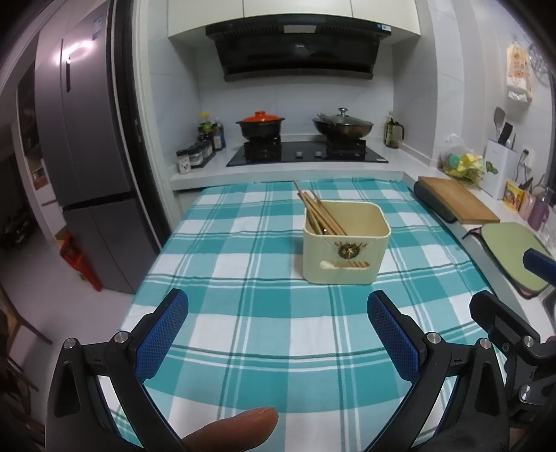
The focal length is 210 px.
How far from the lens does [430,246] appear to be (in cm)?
46.6

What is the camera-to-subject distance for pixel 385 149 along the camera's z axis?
1086mm

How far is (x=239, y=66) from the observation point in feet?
3.039

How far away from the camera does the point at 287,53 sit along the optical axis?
845mm

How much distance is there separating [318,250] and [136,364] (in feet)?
1.113

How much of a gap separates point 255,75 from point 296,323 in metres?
1.260

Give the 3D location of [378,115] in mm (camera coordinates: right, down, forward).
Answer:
(665, -747, 1140)

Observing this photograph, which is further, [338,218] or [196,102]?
[196,102]

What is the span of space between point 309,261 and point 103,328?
1.576 m

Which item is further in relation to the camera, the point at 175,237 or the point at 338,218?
the point at 175,237

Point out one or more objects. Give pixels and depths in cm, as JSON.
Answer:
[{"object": "black hob", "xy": [305, 154], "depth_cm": 97.1}, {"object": "cream utensil holder", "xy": [344, 243], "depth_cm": 35.0}]

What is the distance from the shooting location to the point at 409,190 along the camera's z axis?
747mm

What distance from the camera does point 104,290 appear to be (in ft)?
4.334

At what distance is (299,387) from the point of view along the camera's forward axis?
25.2 centimetres

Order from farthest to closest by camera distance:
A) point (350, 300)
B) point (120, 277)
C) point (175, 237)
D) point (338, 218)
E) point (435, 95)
point (120, 277) > point (435, 95) > point (175, 237) > point (338, 218) > point (350, 300)

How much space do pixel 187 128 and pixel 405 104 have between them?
1.252m

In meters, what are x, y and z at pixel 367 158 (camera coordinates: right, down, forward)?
(0.431, -0.340, 0.904)

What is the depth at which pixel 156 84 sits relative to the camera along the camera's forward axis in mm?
638
